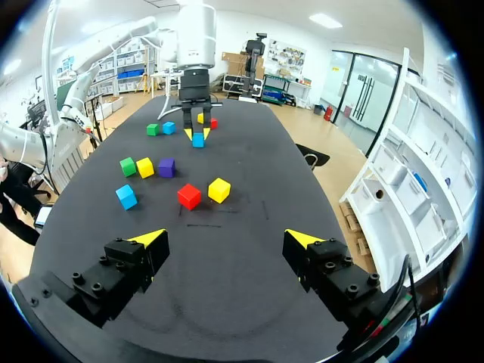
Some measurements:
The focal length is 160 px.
1. In a left-right flipped copy of this picture, which side would the blue cube at (x=125, y=193) be on relative to the yellow cube at (x=219, y=189), right or left?
Right.
2. Using only one horizontal arrow key, which one, right or left, walks a crosshair from the green cube at (x=128, y=165) onto the yellow cube at (x=219, y=189)?
Right.
3. Which direction of camera yaw, right or left, would bring the purple cube at (x=167, y=164) closer to the middle of the image?
Left.
4. Suppose a fan blew on the blue cube at (x=125, y=193) from the side that faces the centre of the picture. Which way would it get pushed, right or left?
Left.
